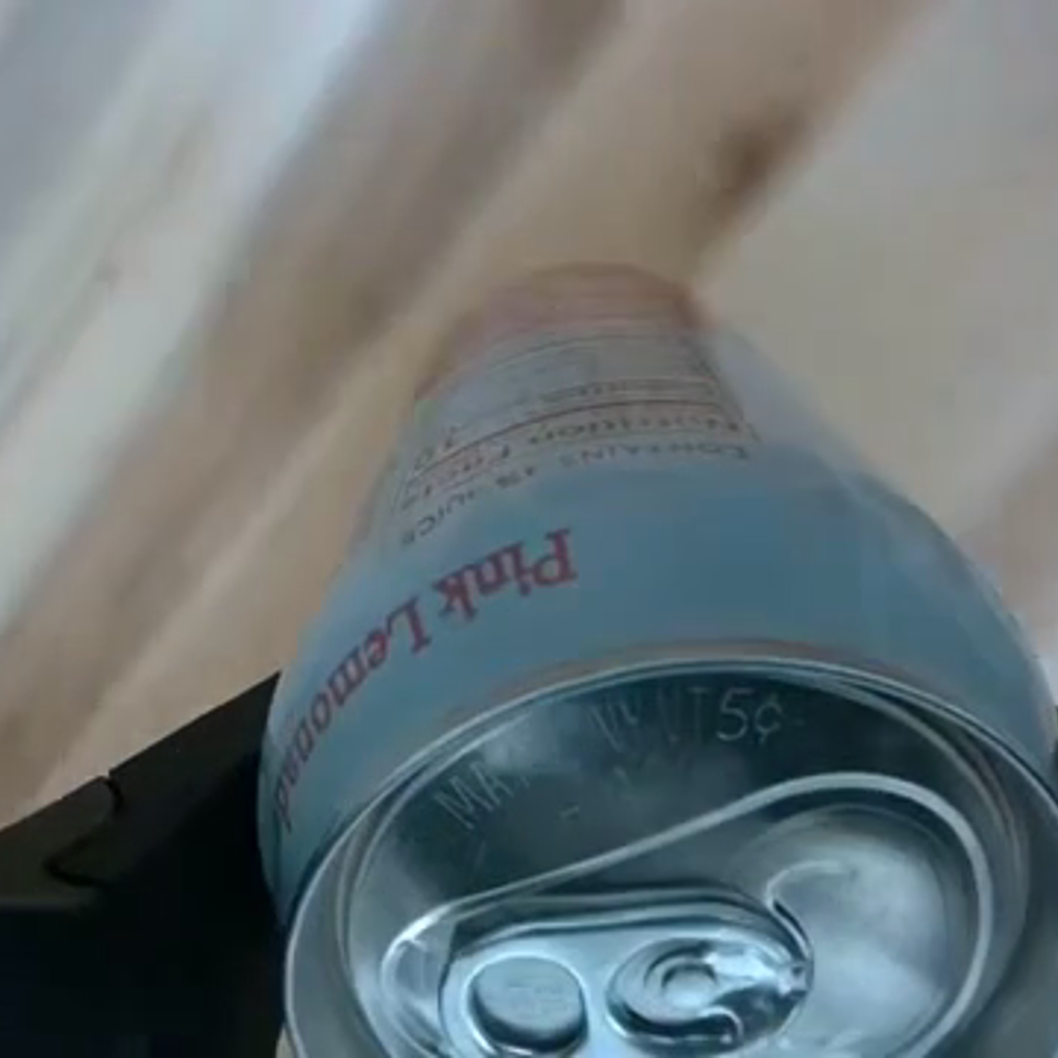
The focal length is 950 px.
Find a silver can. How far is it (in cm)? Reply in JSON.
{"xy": [665, 821], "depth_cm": 7.4}
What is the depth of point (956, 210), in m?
0.197
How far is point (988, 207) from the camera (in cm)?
19.7
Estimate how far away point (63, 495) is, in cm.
20.2
